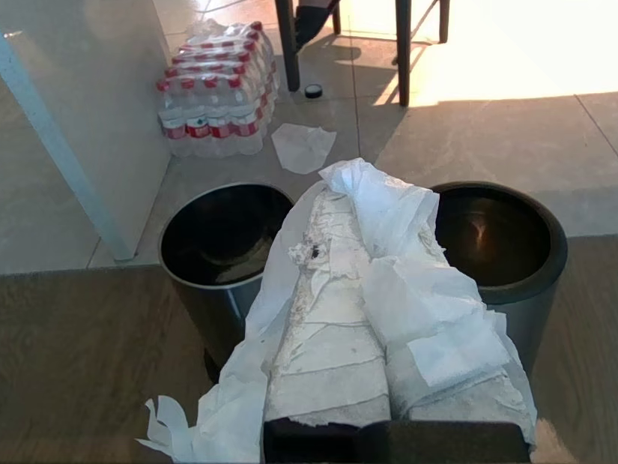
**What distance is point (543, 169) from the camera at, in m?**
Approximately 1.098 m.

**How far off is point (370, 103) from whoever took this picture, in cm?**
Approximately 138.4 cm.

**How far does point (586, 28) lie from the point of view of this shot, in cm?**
Approximately 154.9 cm.

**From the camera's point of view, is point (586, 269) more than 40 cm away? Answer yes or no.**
Yes.

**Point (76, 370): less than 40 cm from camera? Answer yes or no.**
No.

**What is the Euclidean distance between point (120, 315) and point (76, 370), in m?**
Approximately 0.124 m.

